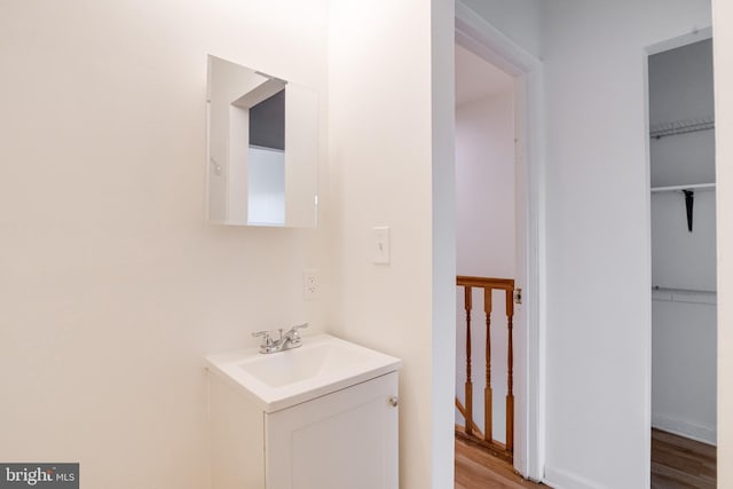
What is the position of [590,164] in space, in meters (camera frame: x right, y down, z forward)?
(1.09, -0.39, 1.77)

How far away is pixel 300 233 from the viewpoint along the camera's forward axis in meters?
1.50

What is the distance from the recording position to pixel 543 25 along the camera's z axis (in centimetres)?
194

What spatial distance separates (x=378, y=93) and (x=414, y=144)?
29 cm

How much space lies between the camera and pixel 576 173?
1813 mm

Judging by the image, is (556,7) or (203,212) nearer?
(203,212)

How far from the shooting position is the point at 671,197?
241 centimetres

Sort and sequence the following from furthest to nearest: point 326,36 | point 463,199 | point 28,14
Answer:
point 463,199, point 326,36, point 28,14

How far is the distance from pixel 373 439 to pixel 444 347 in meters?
0.36

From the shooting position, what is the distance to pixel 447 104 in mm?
1215

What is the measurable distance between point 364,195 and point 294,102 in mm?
447

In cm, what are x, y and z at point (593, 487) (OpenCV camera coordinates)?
(108, 116, 173)

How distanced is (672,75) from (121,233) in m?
3.31

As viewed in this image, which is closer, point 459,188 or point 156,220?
point 156,220

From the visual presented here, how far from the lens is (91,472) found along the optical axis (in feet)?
3.41

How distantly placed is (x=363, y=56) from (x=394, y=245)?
76 centimetres

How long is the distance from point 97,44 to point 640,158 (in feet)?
6.87

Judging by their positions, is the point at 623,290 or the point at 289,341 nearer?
the point at 289,341

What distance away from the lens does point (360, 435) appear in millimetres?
1098

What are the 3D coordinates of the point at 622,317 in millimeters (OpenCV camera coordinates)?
(1178, 337, 1668)

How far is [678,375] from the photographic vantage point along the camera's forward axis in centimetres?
239

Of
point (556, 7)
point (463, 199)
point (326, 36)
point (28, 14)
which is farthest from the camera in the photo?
point (463, 199)

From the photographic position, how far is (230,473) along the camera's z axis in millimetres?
1097
